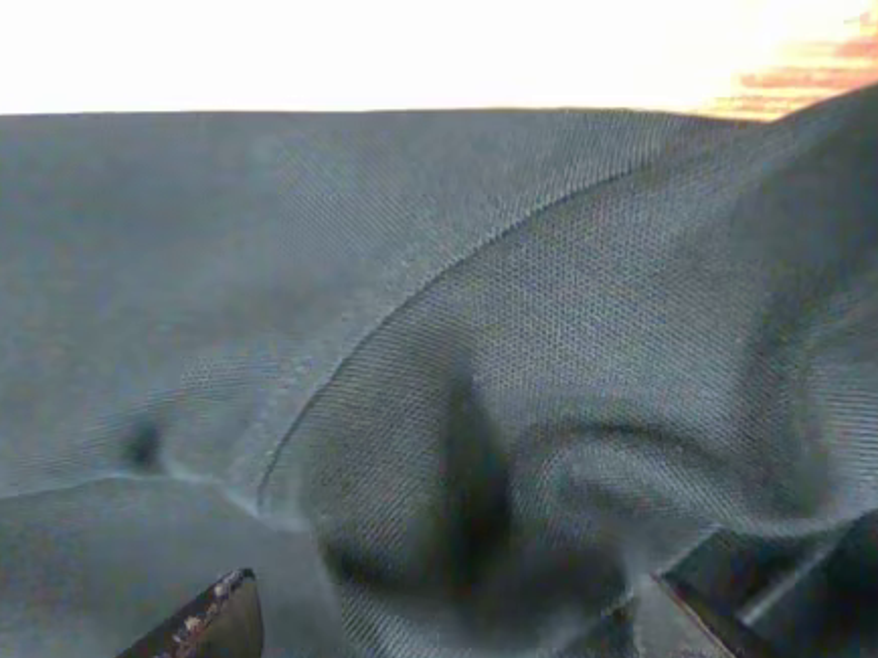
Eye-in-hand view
In gripper terms, how much left/right and up/down until the tool tip points at the black cloth at (419, 361), in mm? 8 millimetres to the left, 21 millimetres up
Tell me the along-axis distance from the gripper's tips to the black cloth at (419, 361). Use mm. 40 millimetres
